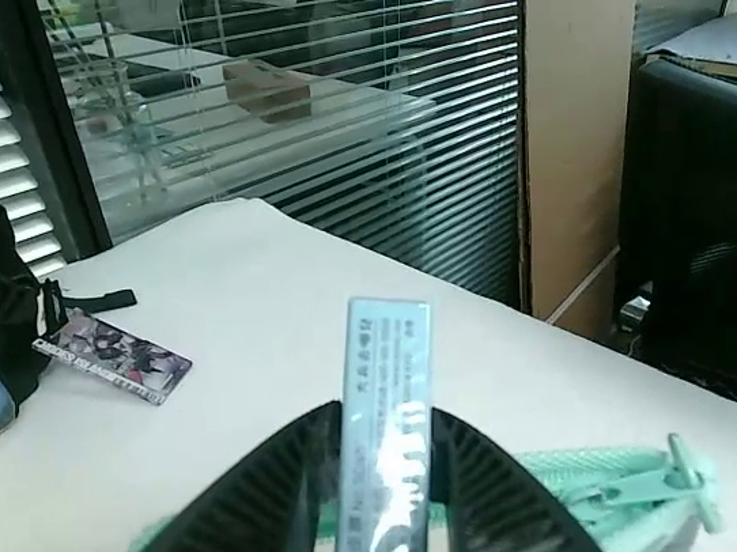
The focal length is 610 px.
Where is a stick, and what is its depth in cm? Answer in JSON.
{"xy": [385, 407], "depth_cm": 12.6}
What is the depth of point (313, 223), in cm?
85.5
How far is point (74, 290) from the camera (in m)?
0.561
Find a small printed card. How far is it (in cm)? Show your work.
Pixel: (114, 356)
Opposite edges: (60, 330), (177, 384)
Size in pixels = √((177 - 60)² + (384 - 330)²) = 129 px
Real size ≈ 9.2 cm
Distance from the camera = focal length · real size / size in pixels = 610 · 9.2 / 129 = 43.5 cm
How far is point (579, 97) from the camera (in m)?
1.075
